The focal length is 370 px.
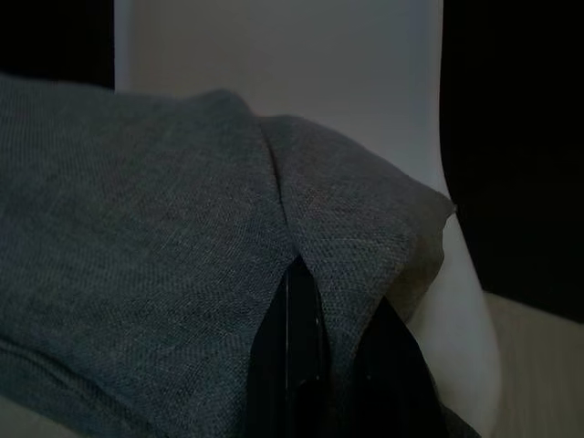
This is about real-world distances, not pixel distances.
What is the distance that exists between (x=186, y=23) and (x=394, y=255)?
1.234 ft

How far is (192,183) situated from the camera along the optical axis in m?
0.12

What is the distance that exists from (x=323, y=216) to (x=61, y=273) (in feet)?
0.25

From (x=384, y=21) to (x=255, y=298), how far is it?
14.29 inches

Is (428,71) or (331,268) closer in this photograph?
(331,268)

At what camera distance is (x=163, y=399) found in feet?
0.29

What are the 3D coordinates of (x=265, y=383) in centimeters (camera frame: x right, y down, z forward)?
(-0.5, 3.1, 6.8)

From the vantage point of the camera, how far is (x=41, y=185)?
4.75 inches

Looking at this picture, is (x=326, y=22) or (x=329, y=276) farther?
(x=326, y=22)

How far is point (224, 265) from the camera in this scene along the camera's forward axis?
0.354ft

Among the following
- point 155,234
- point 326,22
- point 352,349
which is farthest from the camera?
point 326,22

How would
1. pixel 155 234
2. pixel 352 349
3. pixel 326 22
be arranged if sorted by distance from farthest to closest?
pixel 326 22, pixel 155 234, pixel 352 349

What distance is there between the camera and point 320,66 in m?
0.41

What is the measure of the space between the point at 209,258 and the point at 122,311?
2.7 cm

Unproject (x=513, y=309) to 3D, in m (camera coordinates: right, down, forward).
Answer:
(0.516, 0.222, 0.859)

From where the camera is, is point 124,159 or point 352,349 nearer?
point 352,349

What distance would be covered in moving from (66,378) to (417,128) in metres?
0.41

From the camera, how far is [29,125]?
0.430 ft

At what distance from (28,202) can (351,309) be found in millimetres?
108

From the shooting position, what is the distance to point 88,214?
11.6 cm

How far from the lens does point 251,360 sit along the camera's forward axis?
0.239 feet

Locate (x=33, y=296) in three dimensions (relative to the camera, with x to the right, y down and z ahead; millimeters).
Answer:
(-73, 23, 103)

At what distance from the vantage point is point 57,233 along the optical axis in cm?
11.3
